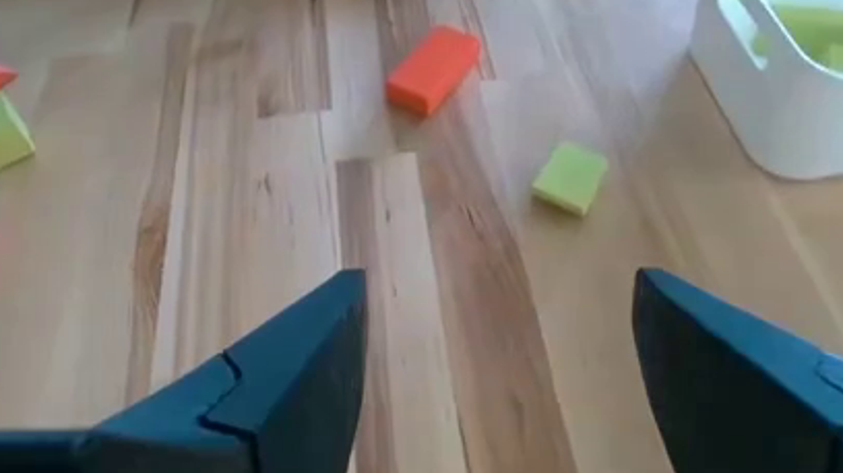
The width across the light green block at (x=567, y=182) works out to 2.8 cm.
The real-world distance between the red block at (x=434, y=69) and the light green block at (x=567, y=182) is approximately 11.2 cm.
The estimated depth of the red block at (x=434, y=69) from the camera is 39.9 cm.
